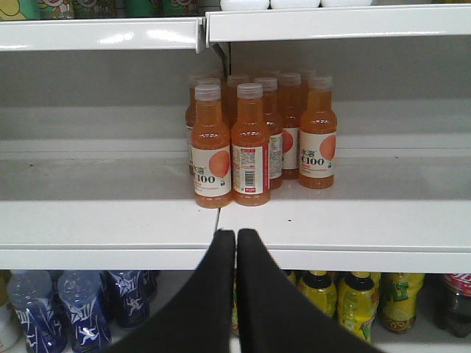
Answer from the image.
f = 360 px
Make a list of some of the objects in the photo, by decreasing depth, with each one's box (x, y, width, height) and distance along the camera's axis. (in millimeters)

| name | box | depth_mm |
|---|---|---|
| dark soda bottle | [435, 274, 36, 64] | 681 |
| orange sauce bottle | [185, 75, 21, 99] | 673 |
| orange sauce bottle | [300, 69, 16, 43] | 666 |
| orange sauce bottle | [278, 73, 24, 106] | 652 |
| blue plastic bottle | [58, 271, 53, 82] | 634 |
| blue plastic bottle | [7, 270, 60, 83] | 631 |
| orange sauce bottle | [225, 74, 24, 55] | 629 |
| orange sauce bottle | [299, 76, 38, 113] | 618 |
| orange sauce bottle | [254, 77, 29, 113] | 611 |
| yellow bottle | [298, 271, 39, 47] | 603 |
| yellow bottle | [337, 272, 41, 70] | 597 |
| orange sauce bottle | [231, 83, 39, 123] | 563 |
| orange sauce bottle | [191, 85, 42, 123] | 560 |

